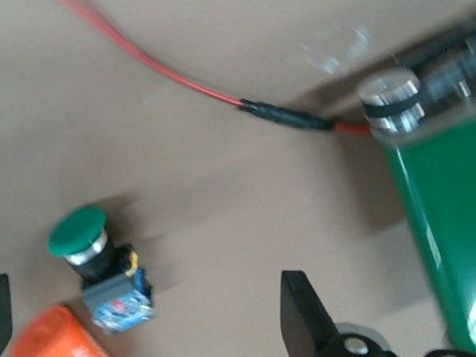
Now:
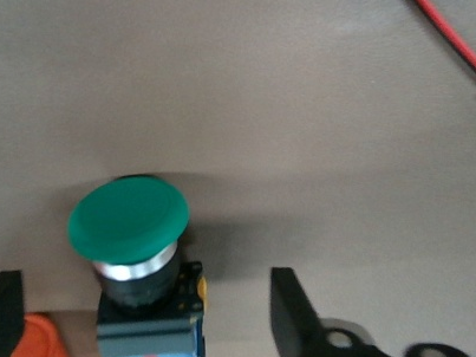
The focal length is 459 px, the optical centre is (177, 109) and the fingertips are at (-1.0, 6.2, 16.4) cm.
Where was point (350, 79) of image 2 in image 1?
[164, 123]
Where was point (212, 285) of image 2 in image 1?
[146, 255]
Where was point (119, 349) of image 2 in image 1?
[96, 301]
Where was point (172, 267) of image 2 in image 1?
[108, 249]
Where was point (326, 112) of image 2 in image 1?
[160, 143]
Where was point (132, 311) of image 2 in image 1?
[95, 278]
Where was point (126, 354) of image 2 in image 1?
[101, 302]
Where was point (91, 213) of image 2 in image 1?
[58, 235]
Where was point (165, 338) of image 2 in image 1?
[117, 287]
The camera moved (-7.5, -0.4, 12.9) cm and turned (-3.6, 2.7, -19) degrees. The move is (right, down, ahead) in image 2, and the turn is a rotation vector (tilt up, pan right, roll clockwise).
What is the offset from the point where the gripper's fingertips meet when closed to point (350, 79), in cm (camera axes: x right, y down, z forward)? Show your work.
In image 1: (164, 123)
Lens distortion: small
Without the rotation = (164, 123) rotated by (3.6, -2.7, 19) degrees = (144, 86)
Shift in x = 144 - 350 = -206 px
Pixels from centre = 144 - 177 = -33 px
Depth = (focal length * move right - pixels from centre * move ahead) / shift = (459 * (-7.5) - (-33) * 12.9) / (-206) = (-3442.5 - (-425.7)) / (-206) = -3016.8 / (-206) = 14.6 cm
Right of the camera = (x - centre x) * depth / focal length = (350 - 177) * 14.6 / 459 = 5.5 cm
Down from the camera = (y - centre y) * depth / focal length = (79 - 109) * 14.6 / 459 = -1.0 cm
From the fingertips = (right, down, depth) - fingertips = (5.5, -1.0, 14.6) - (-1.0, 6.2, 16.4) = (6.5, -7.2, -1.8) cm
Between the fingers? no
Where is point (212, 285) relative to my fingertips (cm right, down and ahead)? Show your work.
In image 1: (146, 255)
Lens distortion: small
Without the rotation = (146, 255) rotated by (3.6, -2.7, 19) degrees = (84, 204)
Shift in x = 84 - 212 = -128 px
Pixels from centre = 84 - 177 = -93 px
Depth = (focal length * move right - pixels from centre * move ahead) / shift = (459 * (-7.5) - (-93) * 12.9) / (-128) = (-3442.5 - (-1199.7)) / (-128) = -2242.8 / (-128) = 17.5 cm
Right of the camera = (x - centre x) * depth / focal length = (212 - 177) * 17.5 / 459 = 1.3 cm
Down from the camera = (y - centre y) * depth / focal length = (285 - 109) * 17.5 / 459 = 6.7 cm
From the fingertips = (right, down, depth) - fingertips = (1.3, 6.7, 17.5) - (-1.0, 6.2, 16.4) = (2.3, 0.5, 1.1) cm
Between the fingers? maybe
